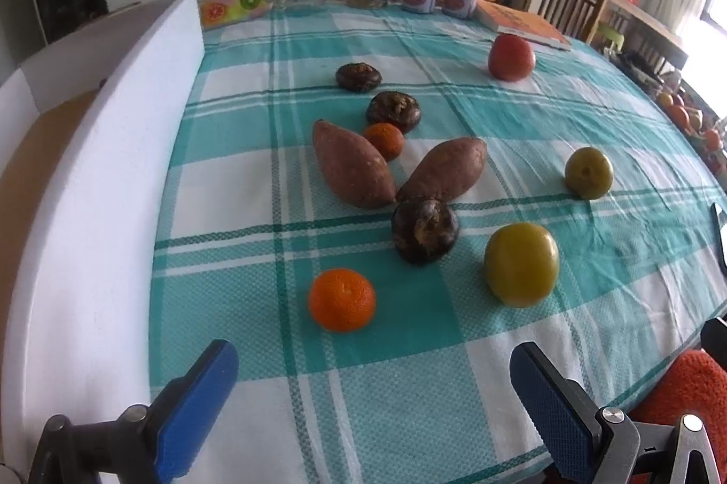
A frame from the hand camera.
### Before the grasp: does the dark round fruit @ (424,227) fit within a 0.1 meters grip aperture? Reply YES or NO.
YES.

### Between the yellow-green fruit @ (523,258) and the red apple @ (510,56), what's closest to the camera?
The yellow-green fruit.

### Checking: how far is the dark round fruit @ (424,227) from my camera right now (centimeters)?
19.2 centimeters.

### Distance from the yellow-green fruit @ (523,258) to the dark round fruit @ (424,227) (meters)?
0.060 meters.

